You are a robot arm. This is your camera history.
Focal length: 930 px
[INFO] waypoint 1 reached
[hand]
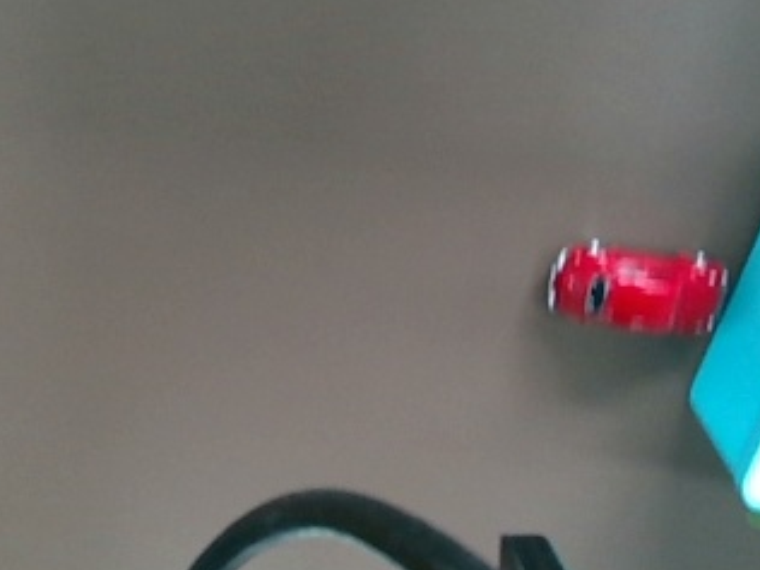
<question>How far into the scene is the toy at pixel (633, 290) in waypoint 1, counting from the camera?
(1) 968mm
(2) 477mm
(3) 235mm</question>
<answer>(2) 477mm</answer>
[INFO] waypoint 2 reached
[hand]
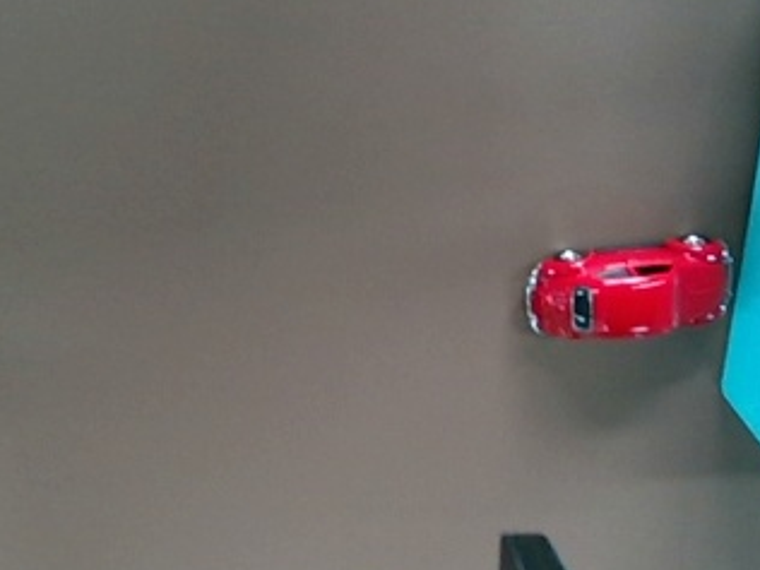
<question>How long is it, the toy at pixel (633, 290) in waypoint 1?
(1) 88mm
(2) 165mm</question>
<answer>(1) 88mm</answer>
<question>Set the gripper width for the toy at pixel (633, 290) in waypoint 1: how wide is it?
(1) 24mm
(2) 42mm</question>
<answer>(2) 42mm</answer>
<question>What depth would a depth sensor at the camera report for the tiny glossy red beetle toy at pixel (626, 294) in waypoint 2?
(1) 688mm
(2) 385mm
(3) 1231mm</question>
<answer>(2) 385mm</answer>
